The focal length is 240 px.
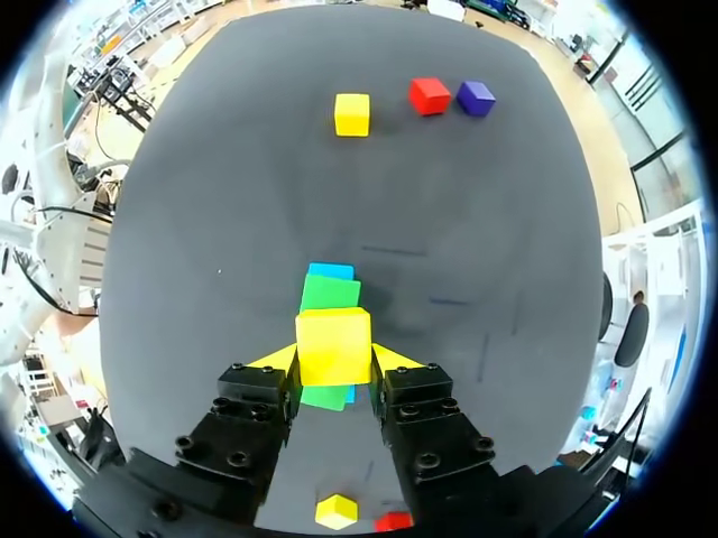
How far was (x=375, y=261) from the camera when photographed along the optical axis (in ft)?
0.609

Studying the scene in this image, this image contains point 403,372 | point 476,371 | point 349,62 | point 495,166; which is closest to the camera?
point 403,372

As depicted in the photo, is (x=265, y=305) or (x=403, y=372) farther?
(x=265, y=305)

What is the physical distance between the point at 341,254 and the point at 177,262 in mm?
163

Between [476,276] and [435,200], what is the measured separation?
0.075 meters

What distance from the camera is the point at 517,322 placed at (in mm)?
171

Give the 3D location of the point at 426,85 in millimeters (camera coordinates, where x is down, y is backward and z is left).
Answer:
(-174, -177, -83)

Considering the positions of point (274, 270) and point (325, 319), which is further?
point (274, 270)

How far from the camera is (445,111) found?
20.4 cm

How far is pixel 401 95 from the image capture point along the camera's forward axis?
208 mm

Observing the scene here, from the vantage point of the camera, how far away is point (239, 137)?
210 mm

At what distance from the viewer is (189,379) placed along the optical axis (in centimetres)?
17.8

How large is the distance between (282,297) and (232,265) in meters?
0.054

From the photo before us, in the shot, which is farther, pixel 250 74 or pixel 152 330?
pixel 250 74

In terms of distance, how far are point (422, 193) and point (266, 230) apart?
137 millimetres

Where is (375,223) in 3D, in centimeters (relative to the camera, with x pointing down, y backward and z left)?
(-3.0, -19.0, -2.6)

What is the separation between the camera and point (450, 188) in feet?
0.627

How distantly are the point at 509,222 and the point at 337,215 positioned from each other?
165mm

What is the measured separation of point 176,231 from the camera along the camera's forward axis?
199mm

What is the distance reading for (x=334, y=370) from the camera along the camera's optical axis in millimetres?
96

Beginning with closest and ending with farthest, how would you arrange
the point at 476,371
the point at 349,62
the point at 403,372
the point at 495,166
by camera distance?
the point at 403,372, the point at 476,371, the point at 495,166, the point at 349,62

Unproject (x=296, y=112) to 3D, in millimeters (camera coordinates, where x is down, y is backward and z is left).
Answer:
(-155, -210, 48)

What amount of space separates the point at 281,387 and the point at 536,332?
235 millimetres
